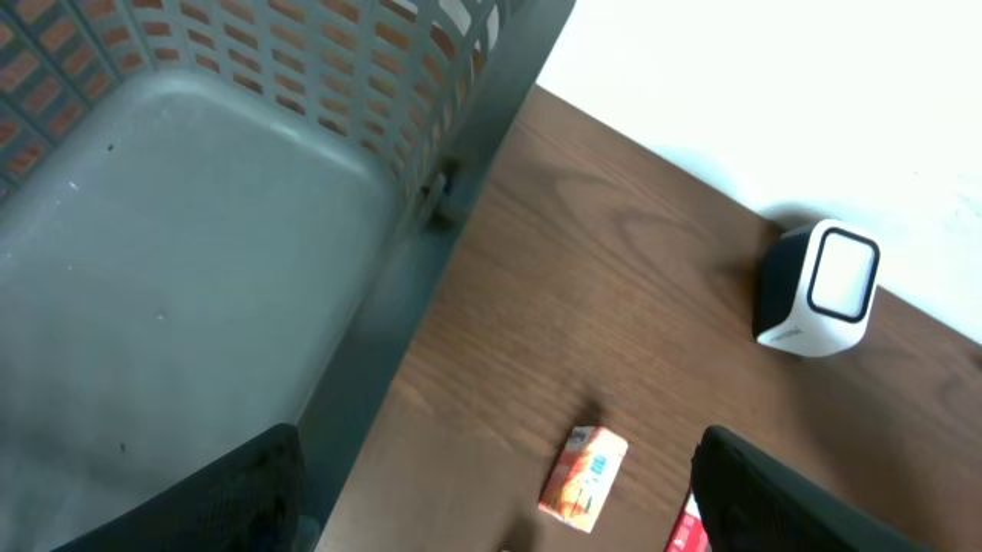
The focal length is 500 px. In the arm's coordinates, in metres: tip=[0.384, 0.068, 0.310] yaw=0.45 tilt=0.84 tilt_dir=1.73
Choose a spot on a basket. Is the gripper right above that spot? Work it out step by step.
Basket: at (183, 230)
Spot straight below the gripper: (362, 449)
Error right in the image ~ -0.134 m
Error up in the image ~ 0.136 m
Image right, in the arm's axes = (cos(yaw), sin(yaw)) = (cos(0.45), sin(0.45)) = (0.900, 0.435)
Image up, in the arm's axes = (-sin(yaw), cos(yaw)) = (-0.435, 0.900)
Move = error right * image right + error up * image up = -0.134 * (0.900, 0.435) + 0.136 * (-0.435, 0.900) = (-0.180, 0.064) m
Goal = tip + move = (0.384, 0.068) + (-0.180, 0.064) = (0.204, 0.132) m
Length of the move = sqrt((-0.180)**2 + 0.064**2) = 0.191 m
Lined up (within 0.02 m)? 0.191 >= 0.02, so no
